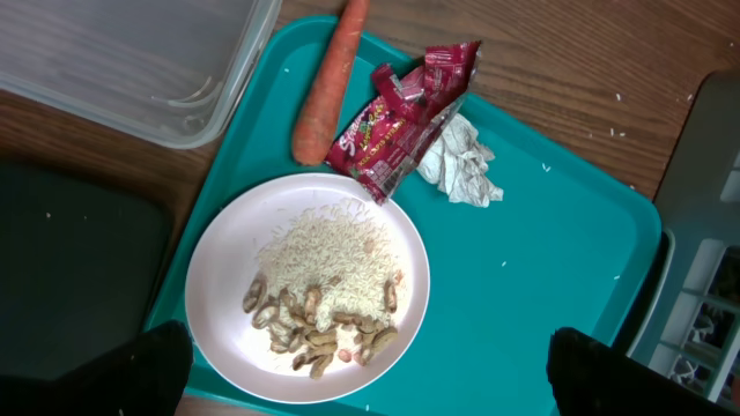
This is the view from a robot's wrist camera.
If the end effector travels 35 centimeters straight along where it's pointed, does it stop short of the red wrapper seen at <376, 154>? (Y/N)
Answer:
N.
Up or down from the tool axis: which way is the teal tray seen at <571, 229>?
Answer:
down
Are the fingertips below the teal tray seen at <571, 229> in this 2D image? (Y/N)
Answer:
Y.
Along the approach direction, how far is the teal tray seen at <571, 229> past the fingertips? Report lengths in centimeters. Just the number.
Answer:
24.7
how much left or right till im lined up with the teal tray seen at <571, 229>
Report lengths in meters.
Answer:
0.196 to the right
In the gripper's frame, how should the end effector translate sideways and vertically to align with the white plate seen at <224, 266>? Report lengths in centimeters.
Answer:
10.8 to the left, 8.9 down
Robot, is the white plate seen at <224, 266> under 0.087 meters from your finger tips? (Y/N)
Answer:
N.
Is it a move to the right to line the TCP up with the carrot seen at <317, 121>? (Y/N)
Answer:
N.
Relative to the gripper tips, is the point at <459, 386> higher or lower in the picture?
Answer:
Lower.
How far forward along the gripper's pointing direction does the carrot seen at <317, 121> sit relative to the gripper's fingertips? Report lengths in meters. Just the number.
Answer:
0.189
